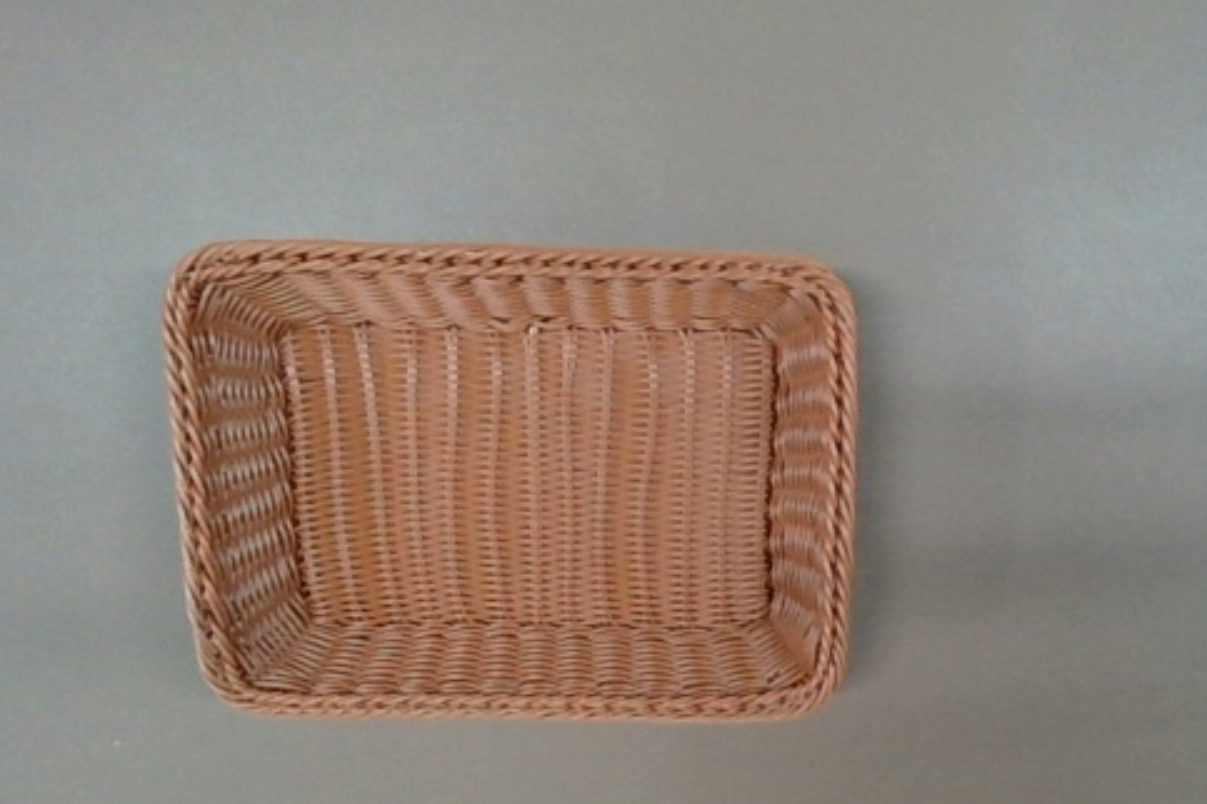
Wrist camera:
Operator: Could you tell me how long the basket near (x=493, y=480) is in the real world? No need to be exact. Answer in a sentence.
Robot: I'd guess 34 centimeters.
